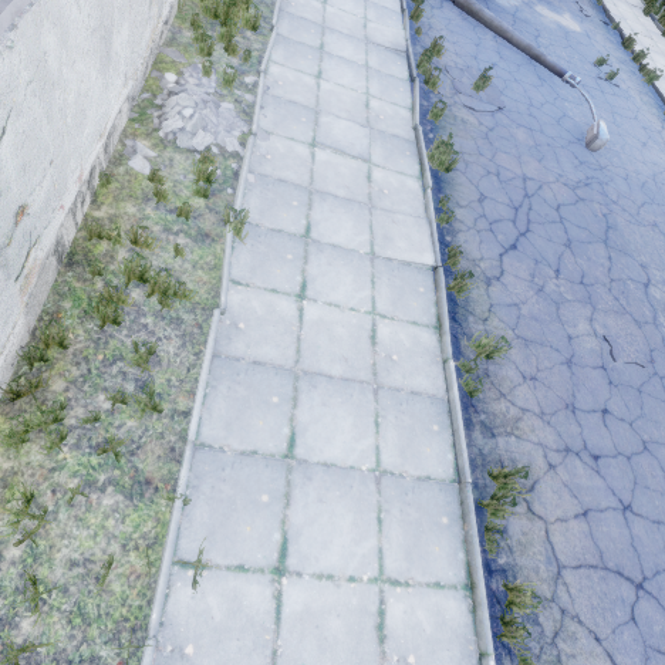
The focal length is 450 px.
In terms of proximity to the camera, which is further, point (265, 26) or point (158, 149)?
point (265, 26)

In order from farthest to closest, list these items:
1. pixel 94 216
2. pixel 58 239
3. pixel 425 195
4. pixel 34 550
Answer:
pixel 425 195
pixel 94 216
pixel 58 239
pixel 34 550

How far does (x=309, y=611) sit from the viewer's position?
4.36 meters

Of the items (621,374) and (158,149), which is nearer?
(158,149)

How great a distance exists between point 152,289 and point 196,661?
340cm

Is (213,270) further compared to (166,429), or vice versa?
(213,270)

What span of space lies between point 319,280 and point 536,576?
4.12 m

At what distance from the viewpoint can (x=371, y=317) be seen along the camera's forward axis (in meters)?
6.09

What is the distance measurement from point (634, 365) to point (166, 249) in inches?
287

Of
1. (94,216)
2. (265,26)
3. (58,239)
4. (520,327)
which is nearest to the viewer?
(58,239)

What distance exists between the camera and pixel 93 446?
423cm

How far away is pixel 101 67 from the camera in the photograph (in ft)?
14.5

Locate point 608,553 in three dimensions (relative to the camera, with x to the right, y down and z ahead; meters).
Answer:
(3.20, 2.52, 5.83)

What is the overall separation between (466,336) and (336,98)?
4.98 meters

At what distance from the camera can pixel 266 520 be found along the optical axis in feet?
14.9

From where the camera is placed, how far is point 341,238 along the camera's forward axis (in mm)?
6542

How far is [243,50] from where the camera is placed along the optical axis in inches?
306

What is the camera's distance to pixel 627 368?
7485mm

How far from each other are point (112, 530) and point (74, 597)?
1.67 feet

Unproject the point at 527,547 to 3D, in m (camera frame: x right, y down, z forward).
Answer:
(2.14, 2.33, 5.46)

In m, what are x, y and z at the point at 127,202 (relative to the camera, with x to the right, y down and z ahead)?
(-2.62, -1.67, 5.48)

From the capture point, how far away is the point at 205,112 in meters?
6.41

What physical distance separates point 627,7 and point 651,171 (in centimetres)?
1224
